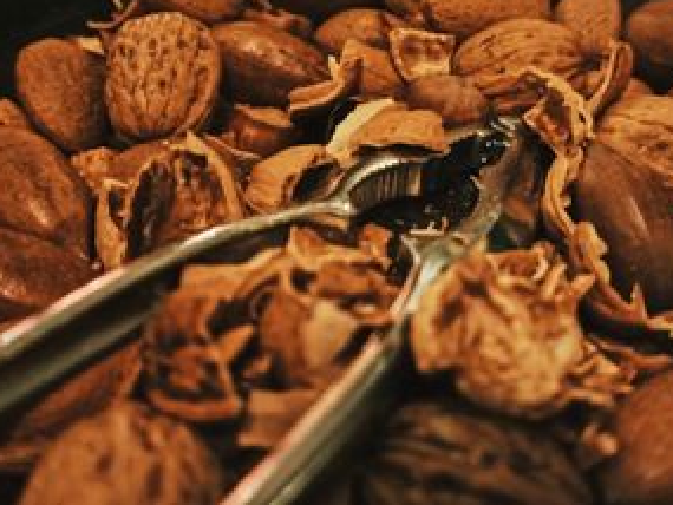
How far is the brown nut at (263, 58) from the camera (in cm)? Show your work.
Edges: (221, 61), (326, 61)
Real size ≈ 2.9 cm
Apparent size = 326 − 221 = 105 px
Focal length ≈ 960 px
Distance from the camera = focal length × real size / apparent size = 960 × 2.9 / 105 = 26.5 cm
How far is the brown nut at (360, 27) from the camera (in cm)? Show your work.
Edges: (314, 33), (407, 24)
Real size ≈ 2.8 cm
Apparent size = √((407 − 314)² + (33 − 24)²) = 93 px
Distance from the camera = focal length × real size / apparent size = 960 × 2.8 / 93 = 28.9 cm
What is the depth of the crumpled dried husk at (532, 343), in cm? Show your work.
Edges: (417, 370), (623, 370)
Real size ≈ 3.7 cm
Apparent size = 623 − 417 = 206 px
Distance from the camera = focal length × real size / apparent size = 960 × 3.7 / 206 = 17.2 cm
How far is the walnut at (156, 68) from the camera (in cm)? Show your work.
Edges: (163, 11), (163, 137)
Real size ≈ 3.3 cm
Apparent size = 137 − 11 = 126 px
Distance from the camera = focal length × real size / apparent size = 960 × 3.3 / 126 = 25.1 cm
